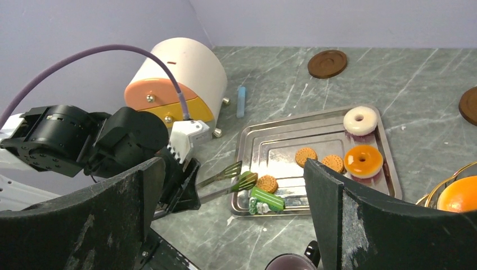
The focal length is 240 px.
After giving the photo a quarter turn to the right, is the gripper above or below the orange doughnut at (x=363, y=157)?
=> Above.
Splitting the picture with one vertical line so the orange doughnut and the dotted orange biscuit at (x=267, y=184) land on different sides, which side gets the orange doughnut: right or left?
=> Right.
